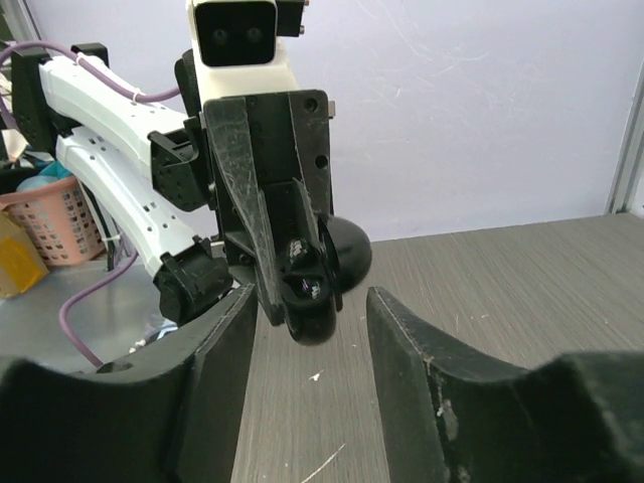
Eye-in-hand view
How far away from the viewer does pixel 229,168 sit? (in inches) around 8.0 inches
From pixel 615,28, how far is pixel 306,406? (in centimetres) around 75.5 centimetres
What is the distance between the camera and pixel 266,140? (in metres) around 0.226 metres
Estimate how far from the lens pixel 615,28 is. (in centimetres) around 63.8 centimetres
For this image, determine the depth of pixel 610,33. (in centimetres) around 64.1 centimetres
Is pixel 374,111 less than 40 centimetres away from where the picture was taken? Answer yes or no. no
